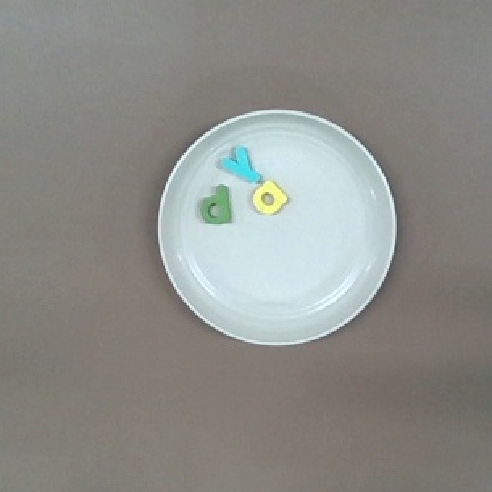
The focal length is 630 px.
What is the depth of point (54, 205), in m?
0.543
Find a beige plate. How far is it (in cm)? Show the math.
Location: (294, 273)
Opposite edges: (192, 312), (360, 144)
Apparent size = sqrt((360 - 192)**2 + (312 - 144)**2) = 238 px
Real size ~ 19.9 cm
Depth = focal length * real size / apparent size = 630 * 19.9 / 238 = 52.7 cm
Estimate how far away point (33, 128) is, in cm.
52.5
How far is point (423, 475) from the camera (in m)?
0.606
